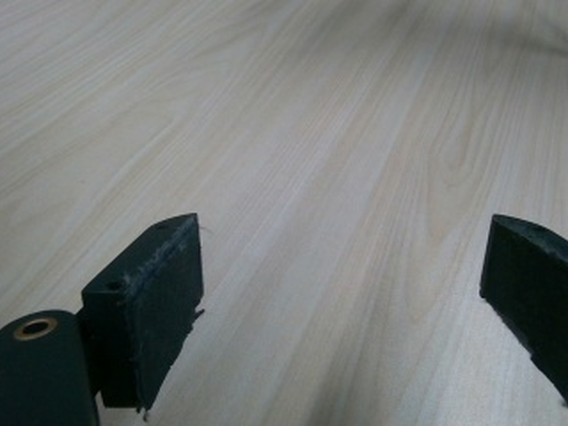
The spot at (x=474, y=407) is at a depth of 134 mm.
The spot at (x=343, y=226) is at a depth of 184 mm.
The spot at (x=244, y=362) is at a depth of 146 mm.
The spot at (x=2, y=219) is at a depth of 189 mm.
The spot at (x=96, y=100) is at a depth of 245 mm.
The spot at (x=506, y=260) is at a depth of 76 mm.
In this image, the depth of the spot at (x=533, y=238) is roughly 69 mm.
